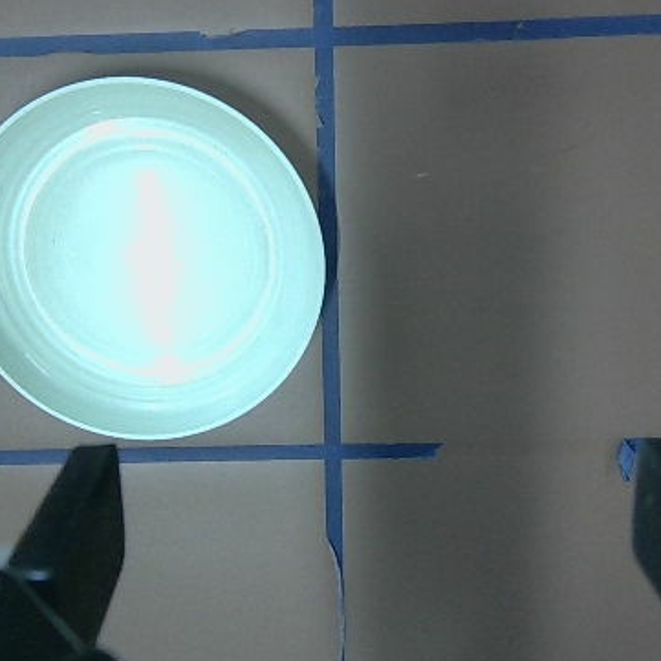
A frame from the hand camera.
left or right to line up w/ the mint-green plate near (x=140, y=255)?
Confirmed: left.
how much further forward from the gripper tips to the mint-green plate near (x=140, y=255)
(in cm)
Still 31.0 cm.
